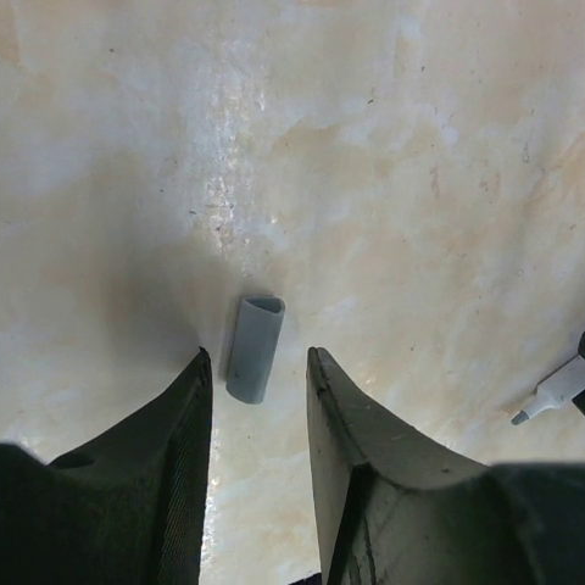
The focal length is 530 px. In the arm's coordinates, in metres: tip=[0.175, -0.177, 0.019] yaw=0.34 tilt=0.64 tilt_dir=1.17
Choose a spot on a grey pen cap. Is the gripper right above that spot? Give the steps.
Grey pen cap: at (260, 313)
Where the gripper would land: (259, 357)
Offset right in the picture ≈ 0.000 m
Offset up in the picture ≈ 0.014 m
Picture right, in the arm's axes = (cos(yaw), sin(yaw)) = (cos(0.34), sin(0.34)) = (0.943, 0.333)
Picture up, in the arm's axes = (-sin(yaw), cos(yaw)) = (-0.333, 0.943)
Move = offset right · picture right + offset up · picture up = 0.000 · (0.943, 0.333) + 0.014 · (-0.333, 0.943) = (-0.005, 0.013) m
Goal = tip + move = (0.175, -0.177) + (-0.005, 0.013) = (0.170, -0.164) m
Length of the move = √((-0.005)² + 0.013²) = 0.014 m
Lined up (within 0.02 m)? 0.014 < 0.02, so yes
